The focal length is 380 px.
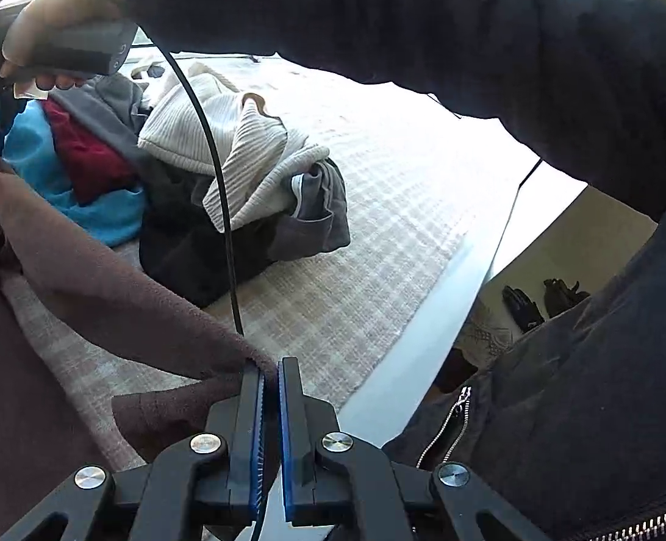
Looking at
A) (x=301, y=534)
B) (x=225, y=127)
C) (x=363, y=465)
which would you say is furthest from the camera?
(x=225, y=127)

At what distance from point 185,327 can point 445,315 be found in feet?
1.132

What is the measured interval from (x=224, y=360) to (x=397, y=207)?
434 millimetres

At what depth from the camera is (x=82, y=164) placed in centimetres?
25.6

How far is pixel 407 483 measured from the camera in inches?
2.68

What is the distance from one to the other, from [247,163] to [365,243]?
193 mm

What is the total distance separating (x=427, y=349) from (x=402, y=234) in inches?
6.60

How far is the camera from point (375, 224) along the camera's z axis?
46.2cm

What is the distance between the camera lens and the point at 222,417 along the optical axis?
88mm

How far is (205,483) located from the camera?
6.4cm

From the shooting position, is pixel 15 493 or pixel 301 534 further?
pixel 301 534

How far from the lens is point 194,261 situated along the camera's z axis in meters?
0.271

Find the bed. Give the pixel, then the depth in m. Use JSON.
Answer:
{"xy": [369, 247], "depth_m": 0.427}

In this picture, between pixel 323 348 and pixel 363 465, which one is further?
pixel 323 348

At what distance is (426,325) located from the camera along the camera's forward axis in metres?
0.388

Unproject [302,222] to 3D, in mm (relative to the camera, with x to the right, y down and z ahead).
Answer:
(-23, -37, 286)

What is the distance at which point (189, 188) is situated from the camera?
0.280 metres

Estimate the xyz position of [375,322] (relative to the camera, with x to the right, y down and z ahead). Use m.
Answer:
(0.041, 0.050, 0.355)
